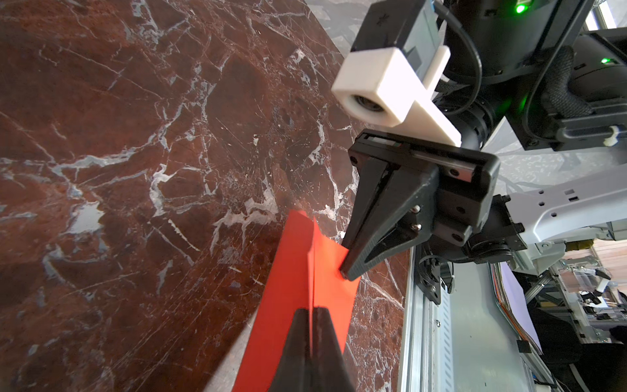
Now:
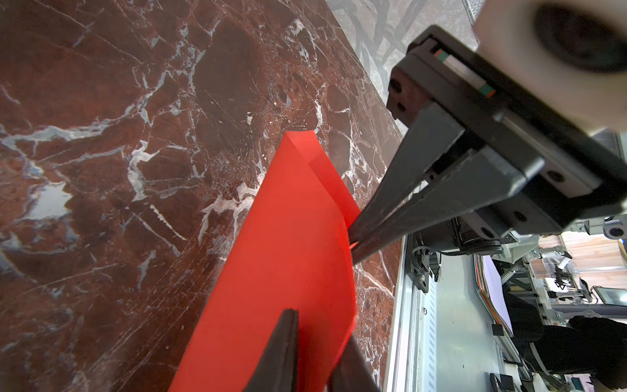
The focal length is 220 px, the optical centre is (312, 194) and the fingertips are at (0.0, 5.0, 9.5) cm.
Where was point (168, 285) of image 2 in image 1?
[183, 291]
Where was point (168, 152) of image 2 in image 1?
[184, 173]
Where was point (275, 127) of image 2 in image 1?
[279, 146]
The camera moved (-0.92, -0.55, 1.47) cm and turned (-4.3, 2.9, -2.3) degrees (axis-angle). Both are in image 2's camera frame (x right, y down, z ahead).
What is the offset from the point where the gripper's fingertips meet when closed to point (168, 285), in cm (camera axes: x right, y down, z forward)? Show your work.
In image 1: (183, 291)
Lens distortion: small
Without the rotation = (183, 291) rotated by (4.3, -2.9, 2.3) degrees = (168, 269)
Shift in y = 269 - 285 = -16 px
Pixels from centre = 269 - 194 = 75 px
Depth = (focal length × move down - pixels from centre × move ahead) / shift = (220 × (-0.55) - 75 × 1.47) / (-16) = (-121 - 110.25) / (-16) = -231.25 / (-16) = 14.5 cm
Right of the camera ≈ -9.6 cm
Down from the camera ≈ 5.6 cm
Offset = (right, down, depth) - fingertips = (-9.6, 5.6, 14.5) - (0.0, 5.0, 9.5) = (-9.6, 0.6, 5.0) cm
Would the fingertips close on that exact spot? no
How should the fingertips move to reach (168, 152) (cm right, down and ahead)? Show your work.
In image 1: (184, 173)
Lens distortion: small
Without the rotation = (184, 173) rotated by (4.3, -2.9, 2.3) degrees = (168, 150)
Shift in y = 150 - 152 = -2 px, too small to triangulate
Depth by eye ≈ 16.8 cm
Right of the camera ≈ -11.0 cm
Down from the camera ≈ -3.0 cm
Offset = (right, down, depth) - fingertips = (-11.0, -3.0, 16.8) - (0.0, 5.0, 9.5) = (-11.0, -8.0, 7.3) cm
Would the fingertips close on that exact spot? no
